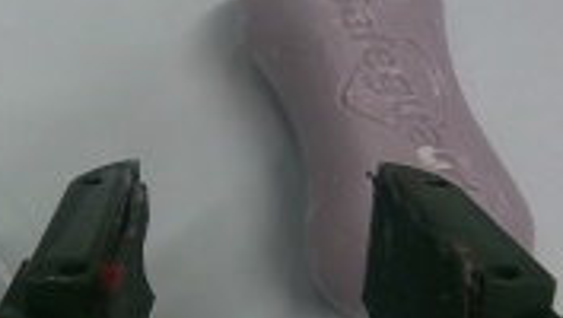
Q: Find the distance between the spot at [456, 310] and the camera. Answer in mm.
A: Estimated at 79 mm.
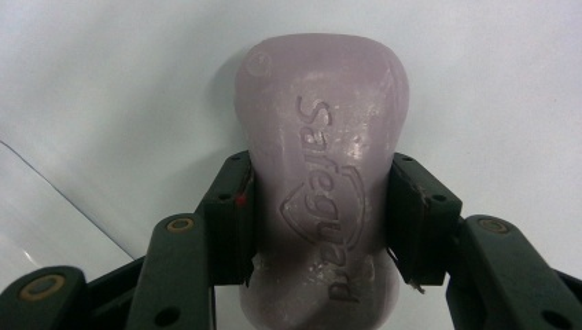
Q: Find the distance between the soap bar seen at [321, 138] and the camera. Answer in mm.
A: Estimated at 74 mm.
